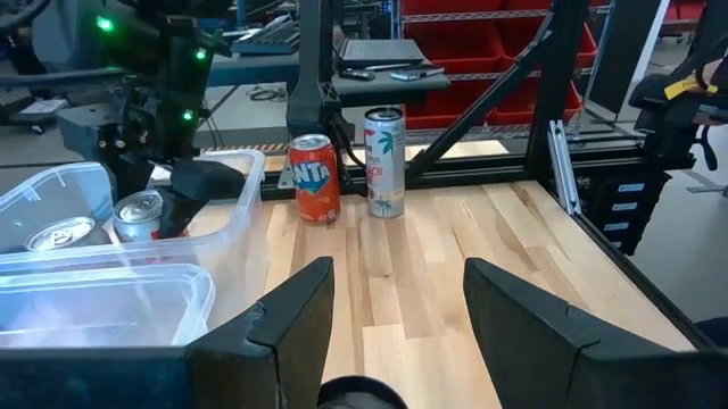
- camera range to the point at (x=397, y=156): 515 mm
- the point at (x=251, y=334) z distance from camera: 62 mm
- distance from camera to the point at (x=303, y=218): 571 mm
